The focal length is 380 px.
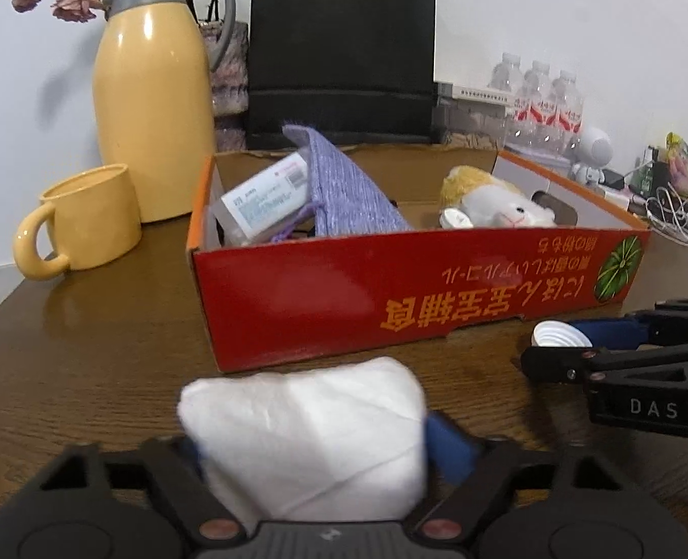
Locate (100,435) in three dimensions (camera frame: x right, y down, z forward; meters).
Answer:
(-0.120, 0.073, 0.145)

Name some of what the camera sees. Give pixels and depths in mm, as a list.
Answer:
- white wad [304, 433]: 113 mm
- table [93, 369]: 184 mm

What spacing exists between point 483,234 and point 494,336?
7.2cm

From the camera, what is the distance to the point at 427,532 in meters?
0.055

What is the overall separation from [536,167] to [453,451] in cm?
35.2

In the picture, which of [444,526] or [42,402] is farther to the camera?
[42,402]

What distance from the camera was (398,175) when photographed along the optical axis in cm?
39.7

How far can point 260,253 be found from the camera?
0.153 metres

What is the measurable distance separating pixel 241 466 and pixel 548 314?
222 millimetres

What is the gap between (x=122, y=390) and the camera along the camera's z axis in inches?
6.81

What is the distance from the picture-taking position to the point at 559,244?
0.200m

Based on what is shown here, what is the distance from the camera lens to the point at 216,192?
284 mm

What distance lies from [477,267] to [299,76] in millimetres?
414

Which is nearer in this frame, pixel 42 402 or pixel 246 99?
pixel 42 402

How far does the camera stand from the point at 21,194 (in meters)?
0.588

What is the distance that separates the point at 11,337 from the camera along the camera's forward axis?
8.08 inches

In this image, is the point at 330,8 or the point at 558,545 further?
the point at 330,8

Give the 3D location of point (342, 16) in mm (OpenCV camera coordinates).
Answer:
(2, -367, 429)
